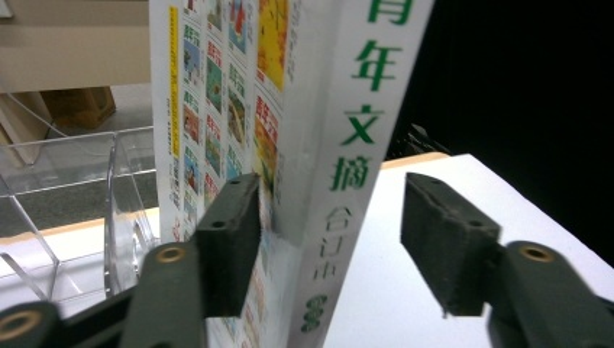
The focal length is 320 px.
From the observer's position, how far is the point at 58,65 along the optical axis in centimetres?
117.0

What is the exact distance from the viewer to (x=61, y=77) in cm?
119.9

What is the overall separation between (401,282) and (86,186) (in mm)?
1388

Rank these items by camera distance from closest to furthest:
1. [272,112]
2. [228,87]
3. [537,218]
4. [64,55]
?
1. [272,112]
2. [228,87]
3. [537,218]
4. [64,55]

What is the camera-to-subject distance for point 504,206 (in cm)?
38.9

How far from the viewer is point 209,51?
13.1 centimetres

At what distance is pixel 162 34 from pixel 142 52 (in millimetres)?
1262

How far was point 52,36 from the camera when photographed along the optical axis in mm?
1110

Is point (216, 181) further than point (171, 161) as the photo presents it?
No

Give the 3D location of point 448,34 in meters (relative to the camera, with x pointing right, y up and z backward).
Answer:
(0.539, 0.532, -1.186)

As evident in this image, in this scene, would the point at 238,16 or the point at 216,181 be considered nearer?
the point at 238,16

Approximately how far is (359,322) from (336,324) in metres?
0.02

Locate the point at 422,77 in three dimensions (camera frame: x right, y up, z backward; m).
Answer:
(0.487, 0.406, -1.317)

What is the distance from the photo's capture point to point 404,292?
290 millimetres

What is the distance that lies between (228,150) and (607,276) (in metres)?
0.41

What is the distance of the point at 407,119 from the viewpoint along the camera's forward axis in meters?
1.46

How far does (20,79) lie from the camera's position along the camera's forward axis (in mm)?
1158
